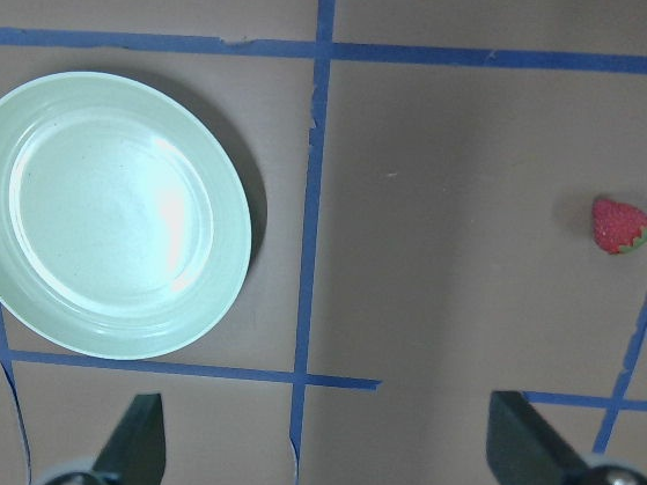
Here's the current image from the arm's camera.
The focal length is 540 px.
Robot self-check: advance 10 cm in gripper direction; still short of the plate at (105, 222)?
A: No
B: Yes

B

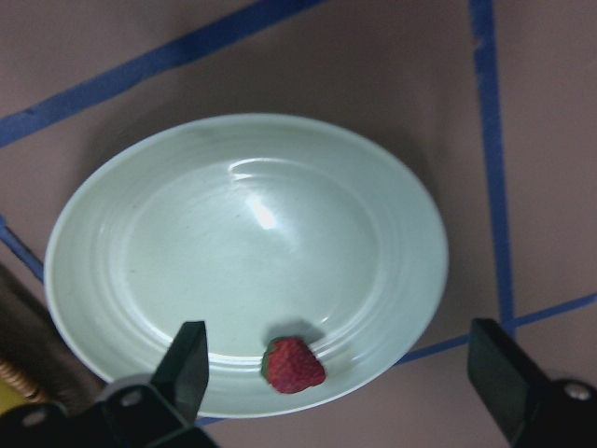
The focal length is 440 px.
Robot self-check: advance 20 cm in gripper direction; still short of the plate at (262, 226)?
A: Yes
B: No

B

